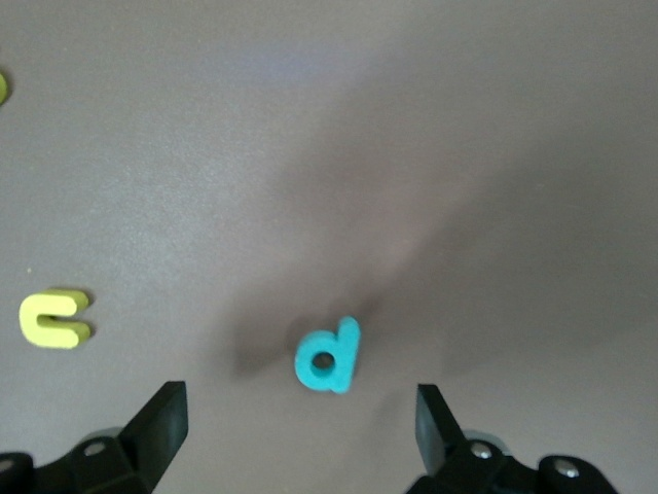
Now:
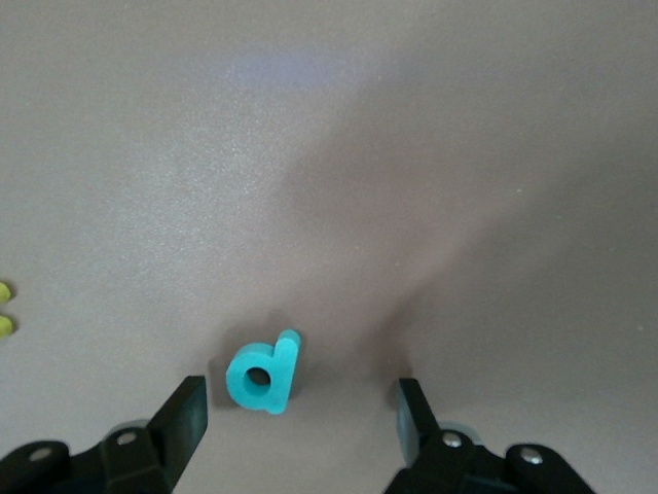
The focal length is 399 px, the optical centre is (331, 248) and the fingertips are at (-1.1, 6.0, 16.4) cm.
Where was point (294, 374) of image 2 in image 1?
[357, 356]
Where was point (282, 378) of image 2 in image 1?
[345, 360]
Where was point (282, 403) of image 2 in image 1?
[346, 383]
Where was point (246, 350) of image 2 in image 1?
[311, 337]
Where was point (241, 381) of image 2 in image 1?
[308, 365]
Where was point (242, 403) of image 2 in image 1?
[309, 385]
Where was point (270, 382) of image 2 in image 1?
[335, 364]
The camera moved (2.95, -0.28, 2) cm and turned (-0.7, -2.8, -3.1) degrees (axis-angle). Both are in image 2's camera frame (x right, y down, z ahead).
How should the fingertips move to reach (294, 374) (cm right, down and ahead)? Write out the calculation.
Match in image 1: (357, 356)
Lens distortion: small
With the camera's turn undone = (357, 356) rotated by (0.7, 2.8, 3.1) degrees = (371, 353)
Shift in x = 371 − 294 = 77 px
Pixels from centre = 371 − 331 = 40 px
Depth = (focal length × move right − pixels from centre × move ahead) ÷ shift = (399 × 2.95 − 40 × 2) ÷ 77 = (1177.05 − 80) ÷ 77 = 1097.05 ÷ 77 = 14.2 cm
Right of the camera = (x − centre x) × depth ÷ focal length = (294 − 331) × 14.2 ÷ 399 = -1.3 cm
Down from the camera = (y − centre y) × depth ÷ focal length = (374 − 248) × 14.2 ÷ 399 = 4.5 cm
From the fingertips = (right, down, depth) − fingertips = (-1.3, 4.5, 14.2) − (-1.1, 6.0, 16.4) = (-0.2, -1.5, -2.2) cm
Between the fingers? maybe
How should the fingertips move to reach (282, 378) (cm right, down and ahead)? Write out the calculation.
Match in image 1: (345, 360)
Lens distortion: small
With the camera's turn undone = (345, 360) rotated by (0.7, 2.8, 3.1) degrees = (359, 356)
Shift in x = 359 − 282 = 77 px
Pixels from centre = 359 − 331 = 28 px
Depth = (focal length × move right − pixels from centre × move ahead) ÷ shift = (399 × 2.95 − 28 × 2) ÷ 77 = (1177.05 − 56) ÷ 77 = 1121.05 ÷ 77 = 14.6 cm
Right of the camera = (x − centre x) × depth ÷ focal length = (282 − 331) × 14.6 ÷ 399 = -1.8 cm
Down from the camera = (y − centre y) × depth ÷ focal length = (378 − 248) × 14.6 ÷ 399 = 4.8 cm
From the fingertips = (right, down, depth) − fingertips = (-1.8, 4.8, 14.6) − (-1.1, 6.0, 16.4) = (-0.7, -1.2, -1.8) cm
Between the fingers? maybe
